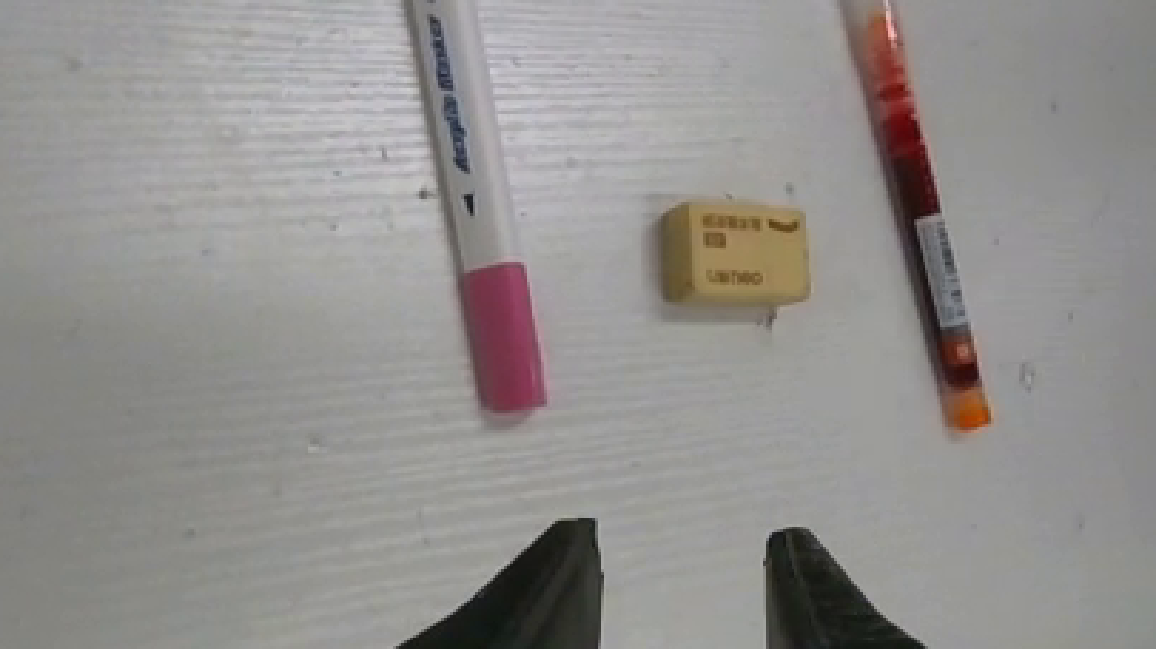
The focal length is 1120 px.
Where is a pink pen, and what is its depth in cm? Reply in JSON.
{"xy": [459, 155], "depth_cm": 22.8}
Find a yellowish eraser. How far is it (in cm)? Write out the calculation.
Pixel: (733, 254)
Opposite edges: (660, 251), (811, 259)
Apparent size = √((811 - 660)² + (259 - 251)²) = 151 px
Actual size ≈ 3.6 cm
Depth = focal length × actual size / apparent size = 1120 × 3.6 / 151 = 26.7 cm
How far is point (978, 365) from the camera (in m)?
0.300
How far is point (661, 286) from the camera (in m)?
0.258
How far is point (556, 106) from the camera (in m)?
0.247
